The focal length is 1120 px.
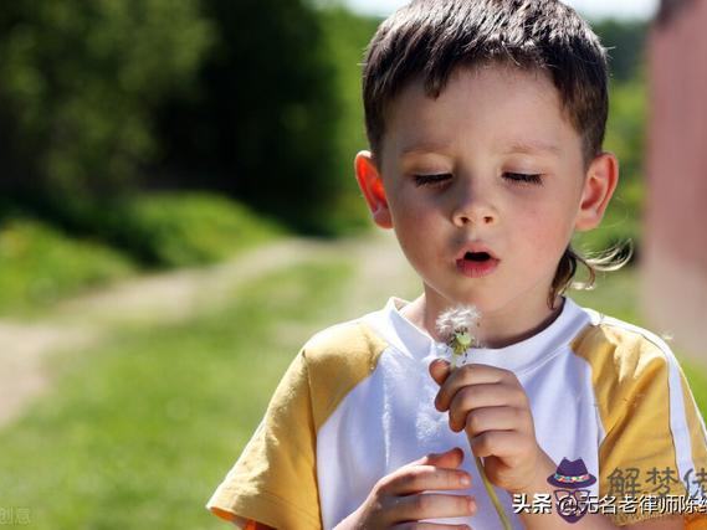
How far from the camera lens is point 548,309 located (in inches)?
66.2

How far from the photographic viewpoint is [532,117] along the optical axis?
1527 mm

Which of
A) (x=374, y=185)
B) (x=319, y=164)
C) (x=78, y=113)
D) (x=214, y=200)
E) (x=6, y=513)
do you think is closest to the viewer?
(x=374, y=185)

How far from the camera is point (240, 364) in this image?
7490 mm

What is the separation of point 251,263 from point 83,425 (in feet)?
32.7

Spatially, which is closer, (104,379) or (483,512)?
(483,512)

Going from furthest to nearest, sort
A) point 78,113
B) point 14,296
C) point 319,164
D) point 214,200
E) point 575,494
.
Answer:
point 319,164 > point 214,200 > point 78,113 > point 14,296 > point 575,494

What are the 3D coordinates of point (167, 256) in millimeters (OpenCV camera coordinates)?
(-2387, -111, 14366)

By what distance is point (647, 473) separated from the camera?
1533 millimetres

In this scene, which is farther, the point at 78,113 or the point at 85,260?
the point at 78,113

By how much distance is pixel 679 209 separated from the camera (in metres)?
8.24

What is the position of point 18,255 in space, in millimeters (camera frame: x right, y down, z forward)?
(-3320, -98, 11103)

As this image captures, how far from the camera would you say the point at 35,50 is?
43.7 feet

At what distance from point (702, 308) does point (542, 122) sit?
5.95 m

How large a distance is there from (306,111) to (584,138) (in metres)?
24.2

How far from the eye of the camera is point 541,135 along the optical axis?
1536 mm

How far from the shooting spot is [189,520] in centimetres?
434

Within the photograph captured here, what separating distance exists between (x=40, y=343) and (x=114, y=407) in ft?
7.94

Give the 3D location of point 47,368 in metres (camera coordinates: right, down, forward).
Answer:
(-2.05, 0.69, 7.51)

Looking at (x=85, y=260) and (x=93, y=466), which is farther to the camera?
(x=85, y=260)

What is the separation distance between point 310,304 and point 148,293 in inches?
82.5

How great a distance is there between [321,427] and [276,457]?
83mm

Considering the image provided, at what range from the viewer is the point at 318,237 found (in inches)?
832
